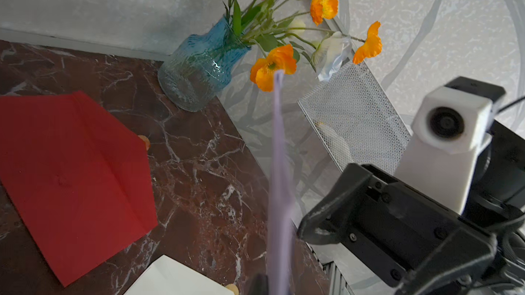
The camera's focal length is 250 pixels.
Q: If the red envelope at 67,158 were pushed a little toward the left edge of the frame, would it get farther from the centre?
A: yes
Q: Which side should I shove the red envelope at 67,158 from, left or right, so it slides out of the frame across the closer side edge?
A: right
